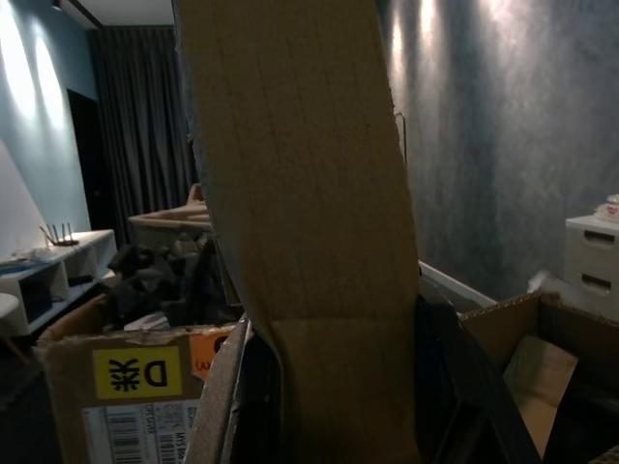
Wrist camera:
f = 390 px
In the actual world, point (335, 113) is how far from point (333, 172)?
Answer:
12 millimeters
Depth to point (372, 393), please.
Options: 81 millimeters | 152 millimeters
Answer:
81 millimeters
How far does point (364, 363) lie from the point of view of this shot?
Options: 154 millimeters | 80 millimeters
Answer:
80 millimeters
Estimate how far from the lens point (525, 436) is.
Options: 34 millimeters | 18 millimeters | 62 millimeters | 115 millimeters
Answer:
62 millimeters
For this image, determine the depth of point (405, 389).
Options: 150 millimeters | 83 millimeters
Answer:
83 millimeters
